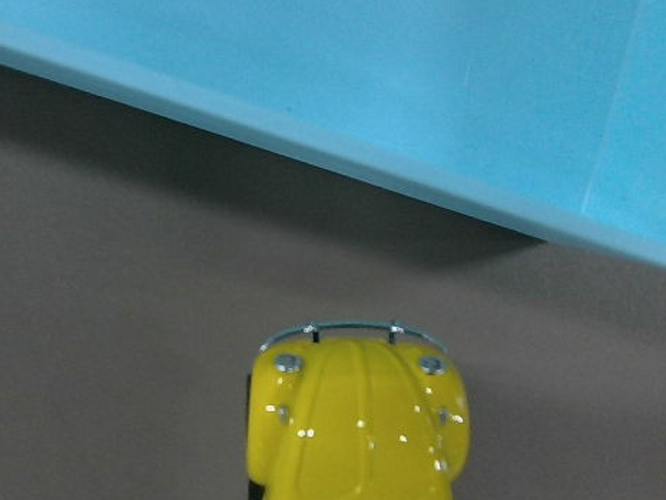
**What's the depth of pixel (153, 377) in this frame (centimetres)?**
Roughly 21.5 cm

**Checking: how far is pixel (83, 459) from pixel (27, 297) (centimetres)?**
Roughly 5.6 cm

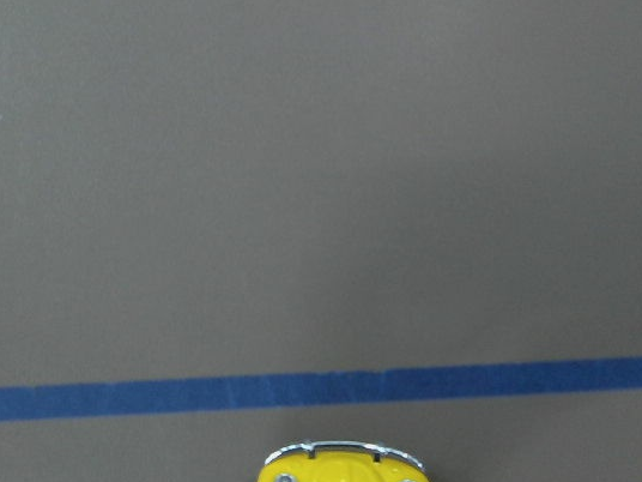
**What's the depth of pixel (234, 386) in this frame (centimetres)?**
Roughly 17.6 cm

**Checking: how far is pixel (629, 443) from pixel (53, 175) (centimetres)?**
Roughly 20.7 cm

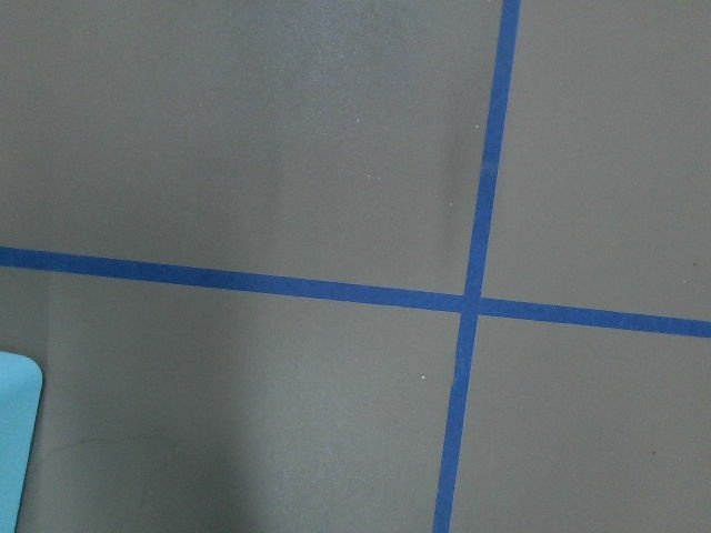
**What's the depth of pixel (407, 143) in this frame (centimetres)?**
Roughly 28.2 cm

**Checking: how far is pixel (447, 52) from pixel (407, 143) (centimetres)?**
Roughly 5.4 cm

